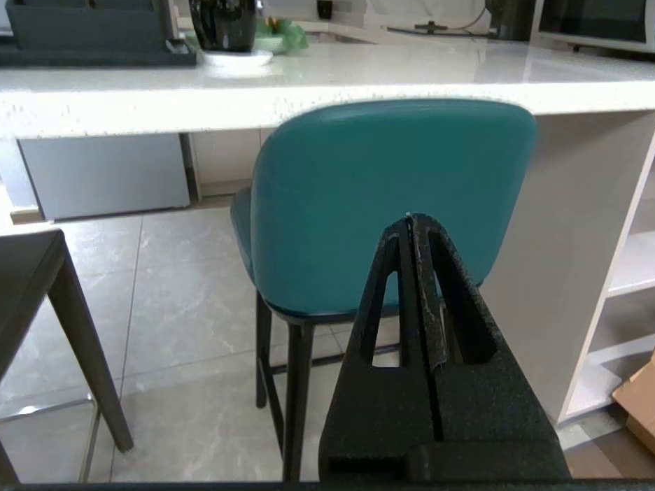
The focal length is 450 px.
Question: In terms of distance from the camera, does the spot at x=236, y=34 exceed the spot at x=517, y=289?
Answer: No.

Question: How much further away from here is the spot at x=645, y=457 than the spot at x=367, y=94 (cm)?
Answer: About 50.4 centimetres.

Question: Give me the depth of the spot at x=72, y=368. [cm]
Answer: About 132.7 centimetres.

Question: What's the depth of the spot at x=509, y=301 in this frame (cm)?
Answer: About 110.4 centimetres.

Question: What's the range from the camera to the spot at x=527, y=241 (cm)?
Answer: About 100.3 centimetres.

